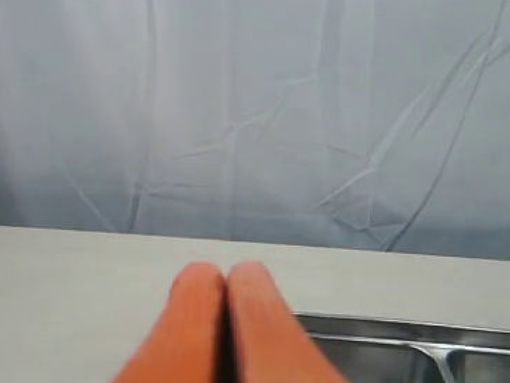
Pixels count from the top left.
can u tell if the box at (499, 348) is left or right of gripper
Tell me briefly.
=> Right for the box at (499, 348).
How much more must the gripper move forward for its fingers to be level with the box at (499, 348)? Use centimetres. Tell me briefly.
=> 27.3 centimeters from the fingertips.
